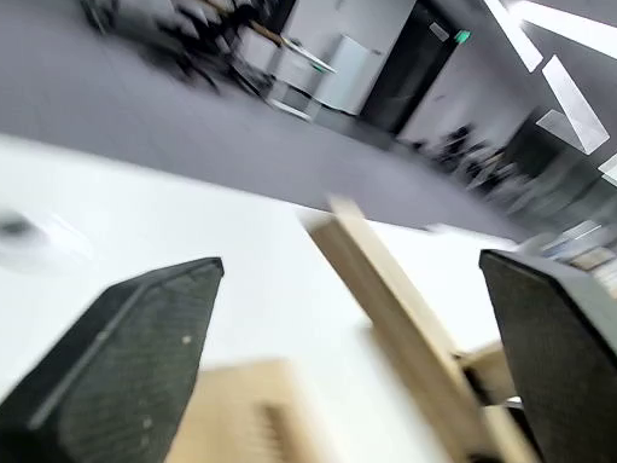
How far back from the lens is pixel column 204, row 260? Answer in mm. 91 millimetres.
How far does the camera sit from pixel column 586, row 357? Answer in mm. 55 millimetres.
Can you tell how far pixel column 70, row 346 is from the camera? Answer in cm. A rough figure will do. 5 centimetres.
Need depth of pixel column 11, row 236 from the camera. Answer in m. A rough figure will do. 0.29 metres.
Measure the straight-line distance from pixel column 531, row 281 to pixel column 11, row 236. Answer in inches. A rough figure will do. 14 inches.
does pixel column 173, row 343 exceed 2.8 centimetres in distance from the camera Yes.
